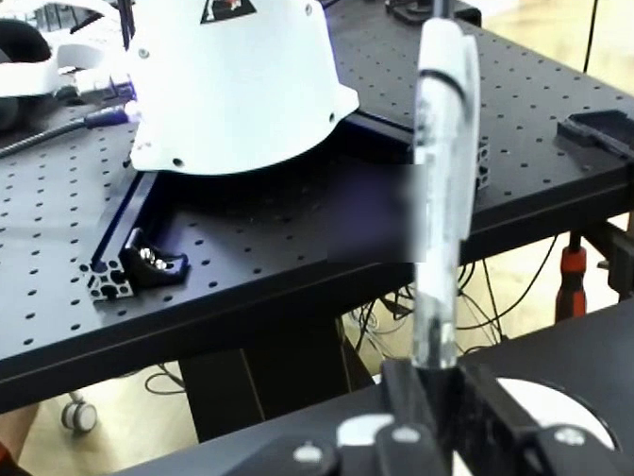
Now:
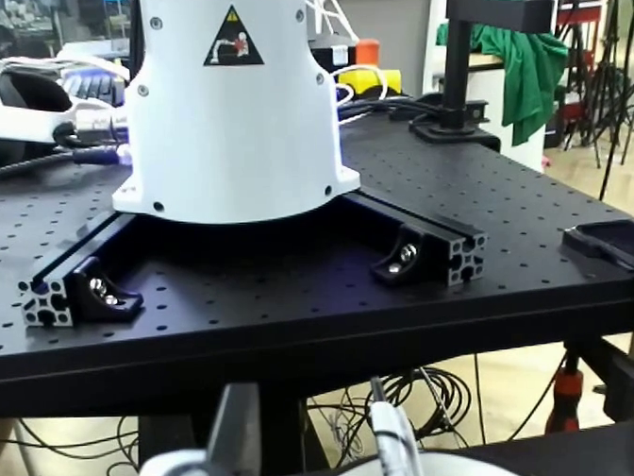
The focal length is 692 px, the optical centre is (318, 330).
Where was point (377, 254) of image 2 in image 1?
[386, 174]
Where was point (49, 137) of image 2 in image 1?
[43, 92]
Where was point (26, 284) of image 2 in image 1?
[85, 265]
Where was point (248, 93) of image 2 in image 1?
[246, 44]
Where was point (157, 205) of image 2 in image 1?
[176, 161]
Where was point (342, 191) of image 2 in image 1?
[344, 114]
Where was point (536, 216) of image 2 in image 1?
[528, 105]
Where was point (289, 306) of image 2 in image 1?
[320, 244]
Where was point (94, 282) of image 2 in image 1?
[144, 252]
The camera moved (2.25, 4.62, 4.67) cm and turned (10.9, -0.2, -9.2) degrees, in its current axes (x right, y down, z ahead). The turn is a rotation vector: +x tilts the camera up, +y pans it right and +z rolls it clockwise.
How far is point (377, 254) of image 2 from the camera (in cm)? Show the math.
In image 1: (386, 174)
Lens distortion: small
Without the rotation = (386, 174) rotated by (-10.9, 0.2, 9.2) degrees = (400, 320)
Parallax in y = 320 − 254 = 66 px
Pixels from centre = 320 − 330 = -10 px
Depth = (focal length × move down − pixels from centre × move ahead) ÷ parallax = (692 × 4.62 − (-10) × 4.67) ÷ 66 = (3197.04 − (-46.7)) ÷ 66 = 3243.74 ÷ 66 = 49.1 cm
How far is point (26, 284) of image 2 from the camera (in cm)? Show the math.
In image 1: (85, 265)
Lens distortion: small
Without the rotation = (85, 265) rotated by (-10.9, 0.2, 9.2) degrees = (92, 360)
Parallax in y = 360 − 284 = 76 px
Pixels from centre = 360 − 330 = 30 px
Depth = (focal length × move down − pixels from centre × move ahead) ÷ parallax = (692 × 4.62 − 30 × 4.67) ÷ 76 = (3197.04 − 140.1) ÷ 76 = 3056.94 ÷ 76 = 40.2 cm
